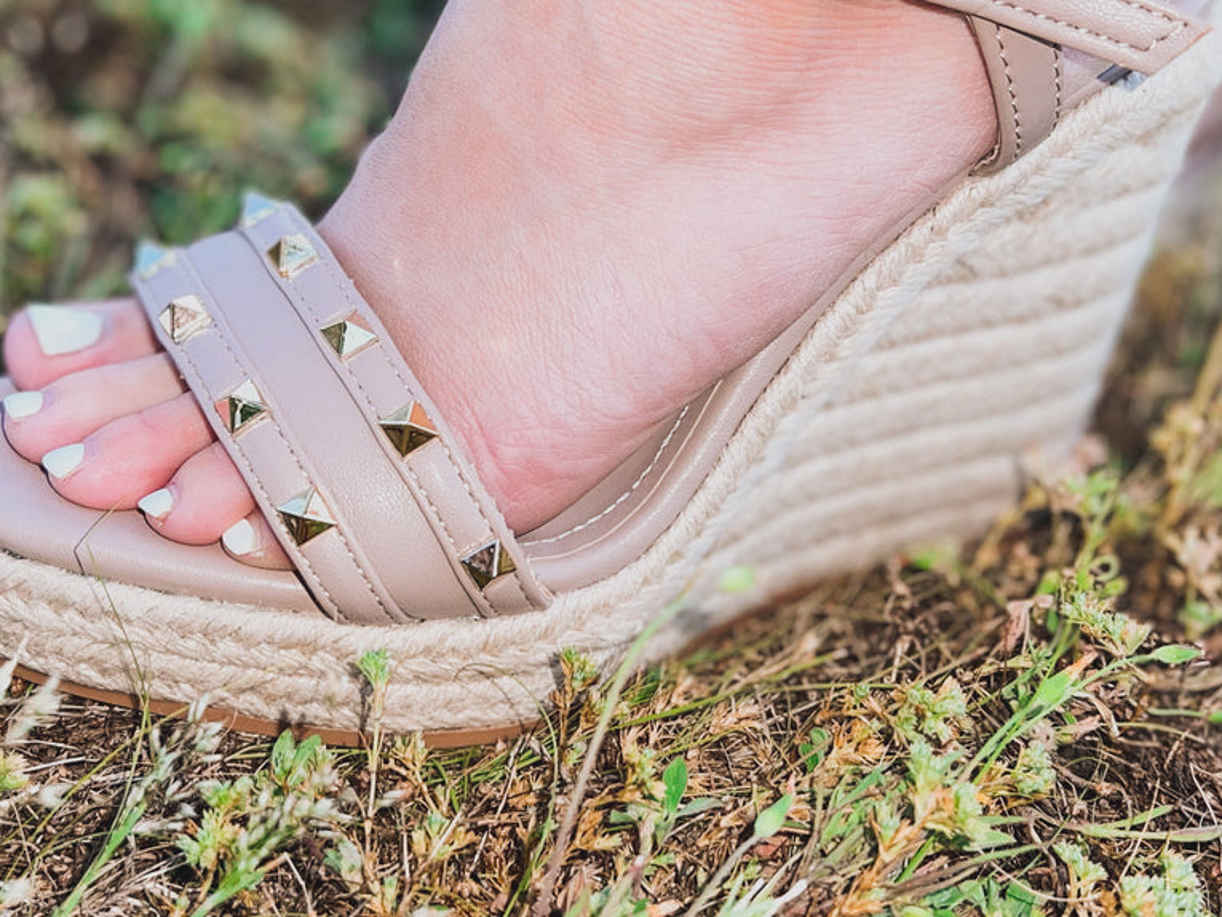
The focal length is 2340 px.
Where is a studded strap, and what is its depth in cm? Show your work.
Position in the image: (328, 427)
Edge pixels: (198, 243), (467, 617)
Apparent size = sqrt((467 - 198)^2 + (617 - 243)^2) = 461 px
Real size ≈ 7.5 cm
Depth = focal length * real size / apparent size = 2340 * 7.5 / 461 = 38.1 cm
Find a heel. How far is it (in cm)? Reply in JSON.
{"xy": [960, 355], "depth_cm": 43.4}
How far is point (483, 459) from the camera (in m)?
0.39
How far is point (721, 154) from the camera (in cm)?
39.3
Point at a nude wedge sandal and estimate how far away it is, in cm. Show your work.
Position in the image: (738, 456)
Edge pixels: (27, 668), (1219, 2)
Apparent size = sqrt((1219 - 27)^2 + (668 - 2)^2) = 1365 px
Real size ≈ 22.6 cm
Depth = focal length * real size / apparent size = 2340 * 22.6 / 1365 = 38.7 cm
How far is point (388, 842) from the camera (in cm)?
37.1
